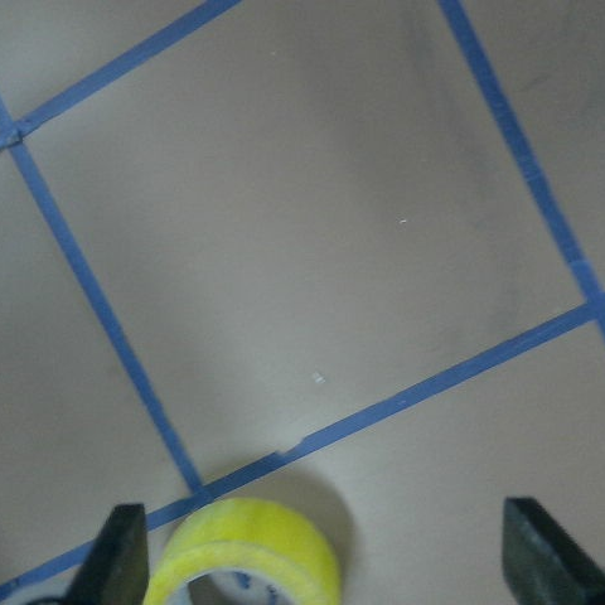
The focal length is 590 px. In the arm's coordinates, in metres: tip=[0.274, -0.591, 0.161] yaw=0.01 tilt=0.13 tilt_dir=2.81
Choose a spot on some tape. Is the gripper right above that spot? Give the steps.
Tape: pixel (259, 553)
Spot straight below the gripper: (339, 387)
Offset right in the picture ≈ -0.040 m
Offset up in the picture ≈ -0.076 m
Picture right, in the arm's axes = (cos(yaw), sin(yaw)) = (cos(0.01), sin(0.01)) = (1.000, 0.010)
Picture up, in the arm's axes = (-sin(yaw), cos(yaw)) = (-0.010, 1.000)
Move = offset right × picture right + offset up × picture up = -0.040 × (1.000, 0.010) + (-0.076) × (-0.010, 1.000) = (-0.039, -0.076) m
Target = tip + move = (0.274, -0.591) + (-0.039, -0.076) = (0.235, -0.667) m
Distance to move = √((-0.039)² + (-0.076)²) = 0.085 m
Lined up (within 0.02 m)? 0.085 ≥ 0.02, so no
